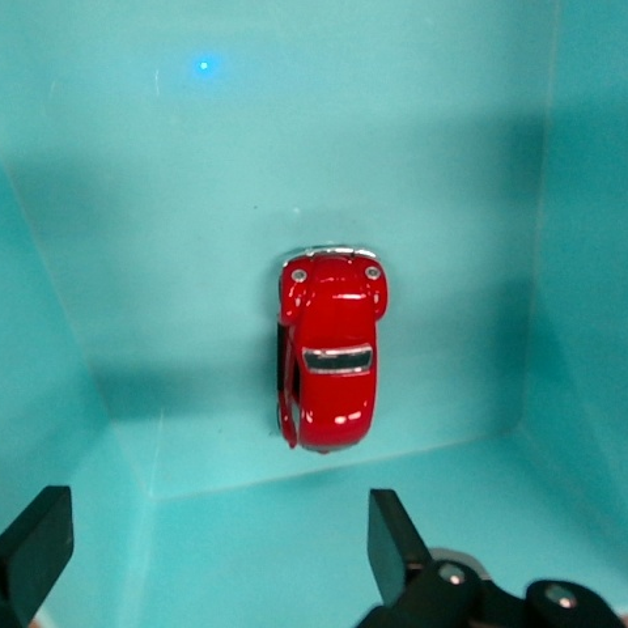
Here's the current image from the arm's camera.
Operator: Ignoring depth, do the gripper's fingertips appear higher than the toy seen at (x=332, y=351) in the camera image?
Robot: no
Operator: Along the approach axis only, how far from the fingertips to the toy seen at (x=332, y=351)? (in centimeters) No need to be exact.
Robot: 5 centimeters
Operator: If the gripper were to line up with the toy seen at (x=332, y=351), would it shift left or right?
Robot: right
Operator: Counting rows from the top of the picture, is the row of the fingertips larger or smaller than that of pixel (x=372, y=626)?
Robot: smaller
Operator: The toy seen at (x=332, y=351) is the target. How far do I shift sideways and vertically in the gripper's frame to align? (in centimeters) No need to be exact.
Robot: right by 4 centimeters; up by 4 centimeters
